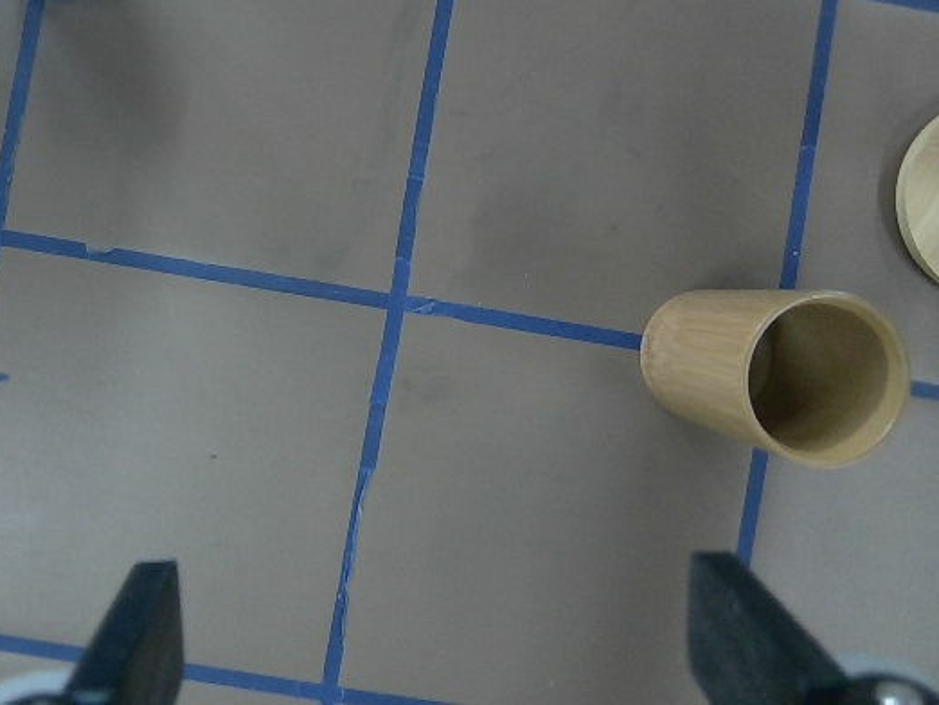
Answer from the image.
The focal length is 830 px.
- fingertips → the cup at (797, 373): 38.8cm
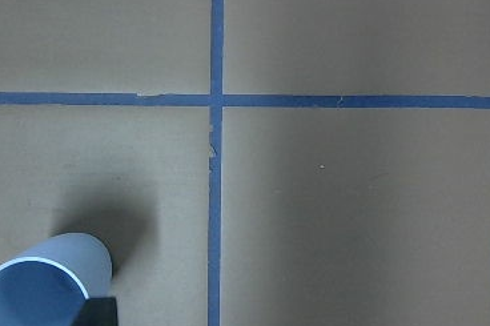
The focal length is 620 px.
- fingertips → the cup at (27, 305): 32.3cm
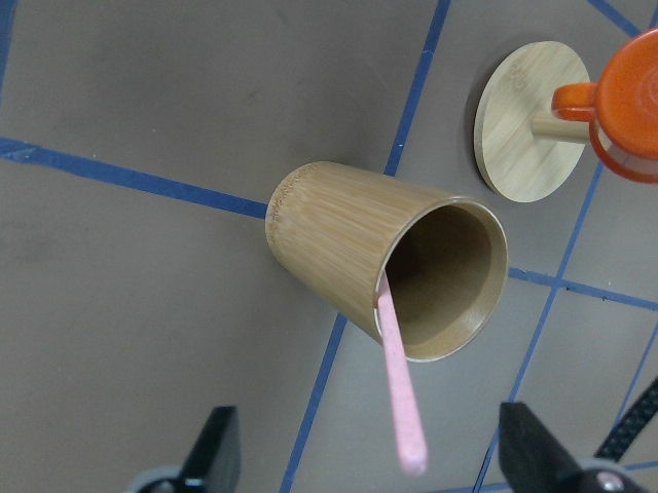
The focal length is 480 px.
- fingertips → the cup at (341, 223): 10.2cm
